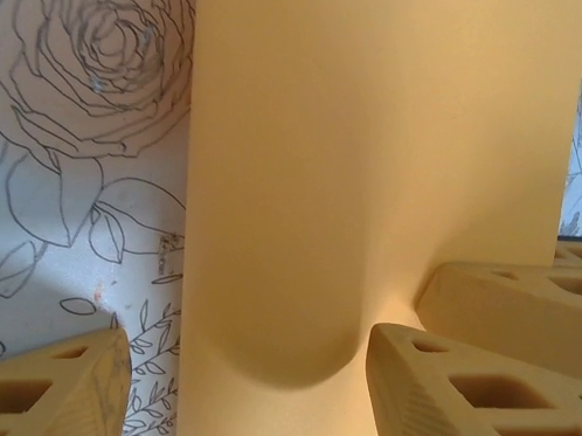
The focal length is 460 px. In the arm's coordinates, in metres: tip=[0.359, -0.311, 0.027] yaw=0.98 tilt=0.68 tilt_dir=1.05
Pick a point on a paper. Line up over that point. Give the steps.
Paper: at (390, 46)
Where the gripper would land: (245, 346)
Gap right in the image: about 0.034 m
Gap up in the image: about 0.057 m
Image right, in the arm's axes = (cos(yaw), sin(yaw)) = (cos(0.98), sin(0.98)) = (0.557, 0.830)
Image up, in the arm's axes = (-sin(yaw), cos(yaw)) = (-0.830, 0.557)
Move = gap right * image right + gap up * image up = 0.034 * (0.557, 0.830) + 0.057 * (-0.830, 0.557) = (-0.028, 0.060) m
Target = tip + move = (0.359, -0.311) + (-0.028, 0.060) = (0.331, -0.251) m
Length of the move = sqrt((-0.028)^2 + 0.060^2) = 0.066 m
Lined up before the move (within 0.02 m)? 0.066 >= 0.02, so no
